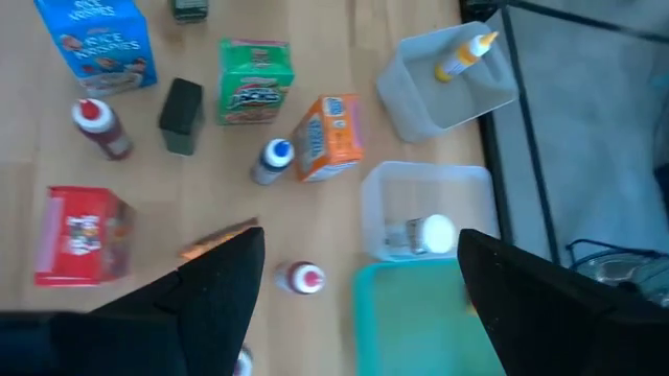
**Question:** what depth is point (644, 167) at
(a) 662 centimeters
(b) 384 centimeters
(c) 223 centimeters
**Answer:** c

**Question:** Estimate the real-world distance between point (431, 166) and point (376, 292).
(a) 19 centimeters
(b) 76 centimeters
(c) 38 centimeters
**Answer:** a

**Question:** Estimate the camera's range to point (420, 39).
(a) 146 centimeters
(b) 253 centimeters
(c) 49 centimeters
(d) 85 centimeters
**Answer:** c

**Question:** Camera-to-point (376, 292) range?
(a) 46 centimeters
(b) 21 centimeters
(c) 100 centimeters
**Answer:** a

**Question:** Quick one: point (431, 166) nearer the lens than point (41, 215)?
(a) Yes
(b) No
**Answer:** b

